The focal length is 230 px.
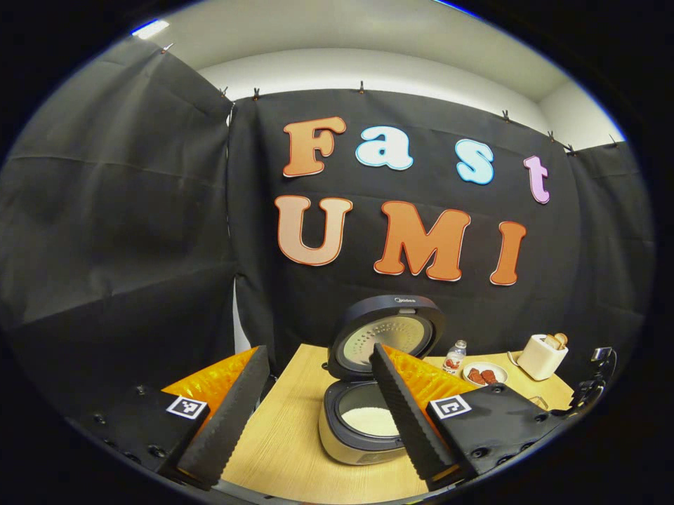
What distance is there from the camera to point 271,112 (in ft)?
2.869

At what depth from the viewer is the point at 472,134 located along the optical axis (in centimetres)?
76.1

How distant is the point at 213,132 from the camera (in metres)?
0.777

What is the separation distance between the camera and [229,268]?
930 millimetres

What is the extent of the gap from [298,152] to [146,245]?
735 millimetres

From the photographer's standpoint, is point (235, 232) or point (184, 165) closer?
point (184, 165)

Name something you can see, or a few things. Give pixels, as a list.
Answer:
- rice cooker [352, 438]

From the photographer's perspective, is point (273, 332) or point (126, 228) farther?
point (273, 332)

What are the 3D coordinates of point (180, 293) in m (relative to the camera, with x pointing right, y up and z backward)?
(-0.543, -0.163, -0.637)

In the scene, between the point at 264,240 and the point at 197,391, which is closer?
the point at 197,391

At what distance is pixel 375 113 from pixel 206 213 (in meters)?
0.889

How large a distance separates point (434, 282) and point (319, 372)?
590 mm

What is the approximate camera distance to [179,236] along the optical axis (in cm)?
65.0

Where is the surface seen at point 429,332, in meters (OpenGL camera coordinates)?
(0.193, -0.182, -0.407)

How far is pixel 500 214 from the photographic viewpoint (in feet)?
2.548

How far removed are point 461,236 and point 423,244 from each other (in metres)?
0.172

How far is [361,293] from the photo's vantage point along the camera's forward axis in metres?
0.904

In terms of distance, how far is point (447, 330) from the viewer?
853 mm
